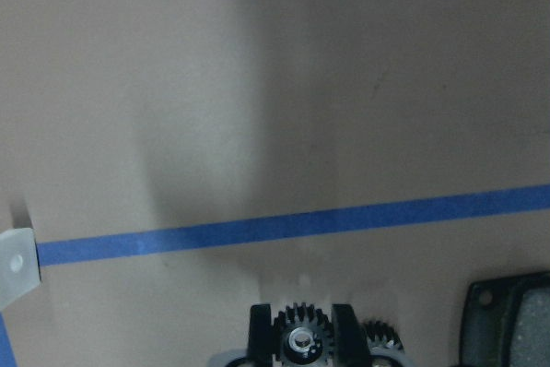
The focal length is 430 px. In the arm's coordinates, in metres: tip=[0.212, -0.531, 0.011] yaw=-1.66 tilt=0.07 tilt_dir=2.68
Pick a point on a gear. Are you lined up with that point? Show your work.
Gear: at (302, 343)
Where the gripper would land: (300, 331)
Error right in the picture ≈ 0.000 m
Error up in the picture ≈ 0.003 m
Picture right, in the arm's axes = (cos(yaw), sin(yaw)) = (cos(-1.66), sin(-1.66)) = (-0.089, -0.996)
Picture up, in the arm's axes = (-sin(yaw), cos(yaw)) = (0.996, -0.089)
Move = error right × picture right + error up × picture up = 0.000 × (-0.089, -0.996) + 0.003 × (0.996, -0.089) = (0.003, 0.000) m
Target = tip + move = (0.212, -0.531) + (0.003, 0.000) = (0.215, -0.531) m
Length of the move = √(0.003² + 0.000²) = 0.003 m
Lined up (within 0.02 m)? 0.003 < 0.02, so yes
